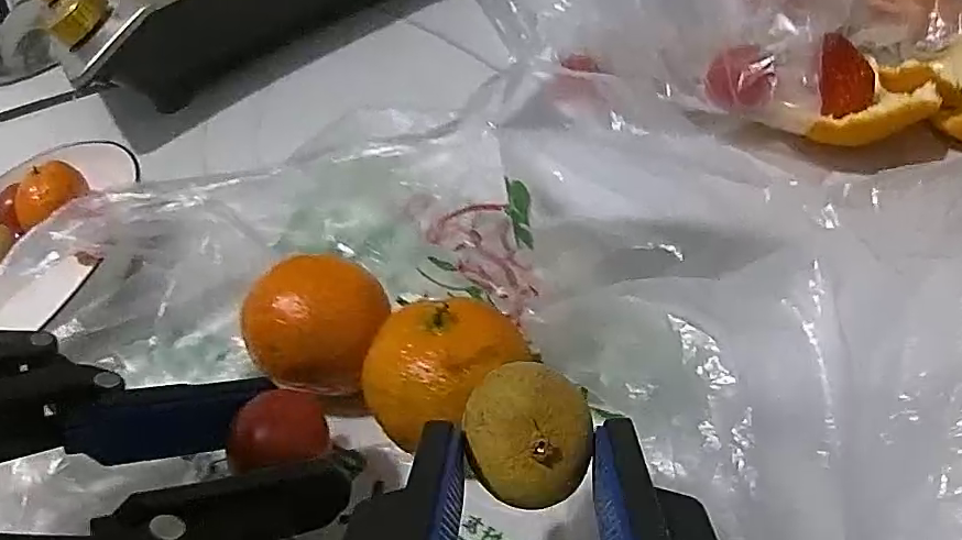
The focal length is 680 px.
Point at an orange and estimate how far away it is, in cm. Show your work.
Pixel: (427, 357)
Opposite edges: (374, 415), (493, 307)
Size in pixels = √((493 − 374)² + (415 − 307)²) = 161 px
True size ≈ 4.1 cm
Depth = focal length × true size ÷ size in pixels = 680 × 4.1 ÷ 161 = 17.3 cm
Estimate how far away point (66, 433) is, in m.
0.128
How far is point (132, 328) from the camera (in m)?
0.215
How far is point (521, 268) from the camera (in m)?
0.197
